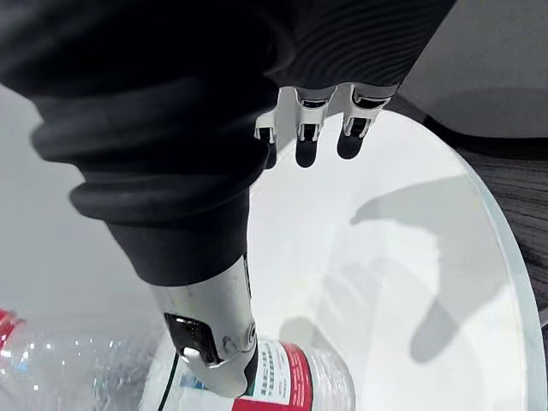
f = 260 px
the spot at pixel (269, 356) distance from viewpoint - 18 cm
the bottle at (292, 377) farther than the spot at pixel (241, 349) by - 10 cm
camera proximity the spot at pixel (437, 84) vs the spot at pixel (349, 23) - the spot at pixel (349, 23)
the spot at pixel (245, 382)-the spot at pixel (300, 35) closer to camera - the spot at pixel (300, 35)
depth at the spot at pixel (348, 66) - 7 cm
